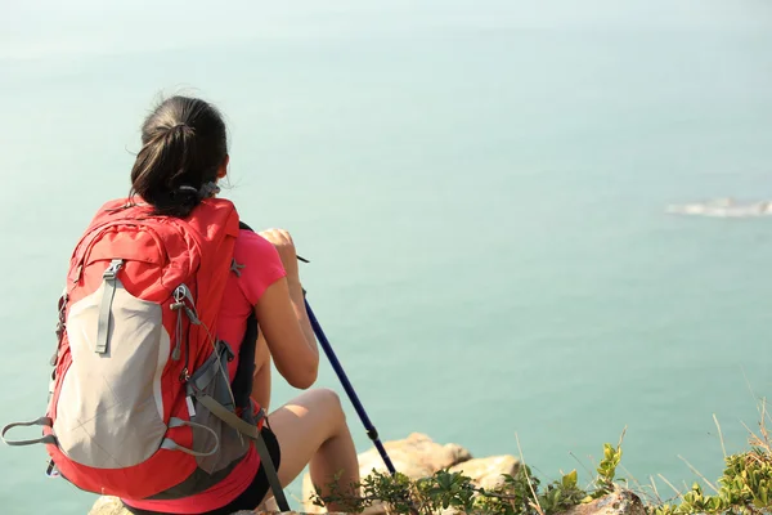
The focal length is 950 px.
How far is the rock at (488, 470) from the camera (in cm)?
364.8
